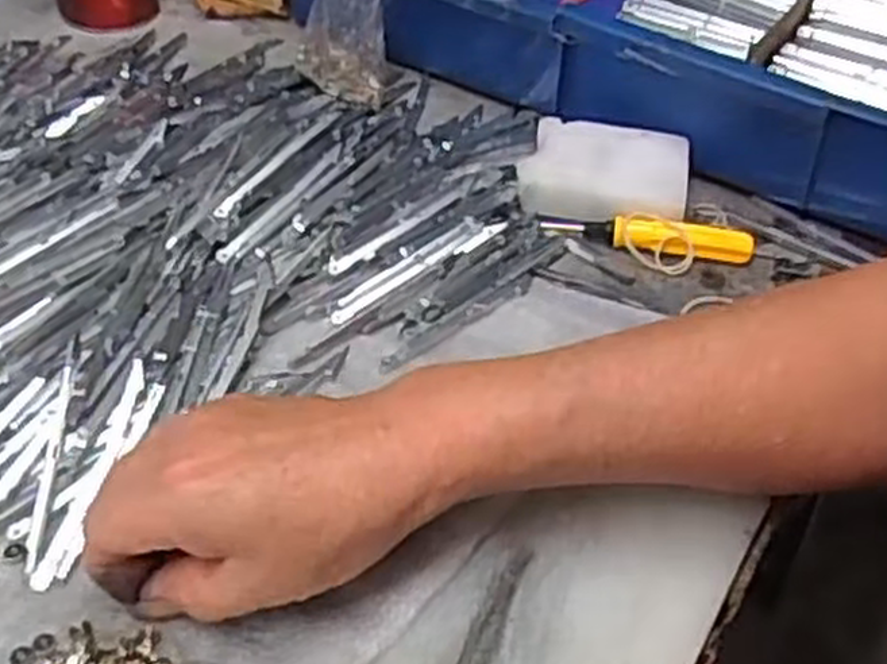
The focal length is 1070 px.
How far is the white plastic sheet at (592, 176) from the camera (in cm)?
56.0
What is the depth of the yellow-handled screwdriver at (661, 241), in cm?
53.7
